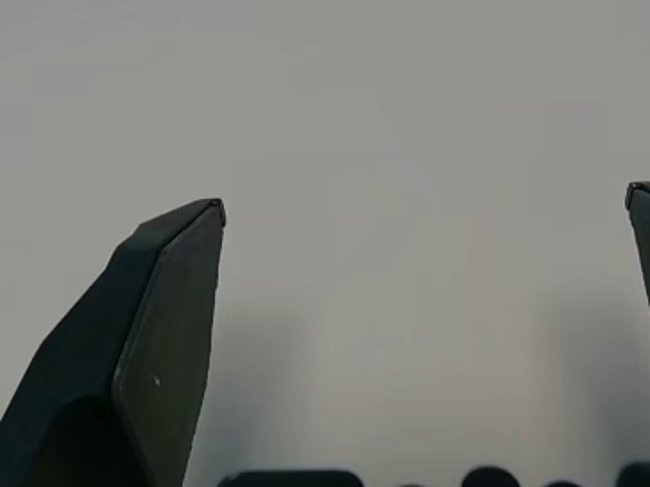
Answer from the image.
Give me the depth of pixel 151,382. Tell me briefly. Roughly 8.8 cm from the viewpoint.
quick check: pixel 147,276 or pixel 203,477 closer to cam? Tell me briefly. Pixel 147,276, I think.
Pixel 147,296 — depth? Tell me briefly. 9.0 cm, roughly.
What's the camera's distance to pixel 52,357? Tell me briefly. Roughly 8.2 cm.
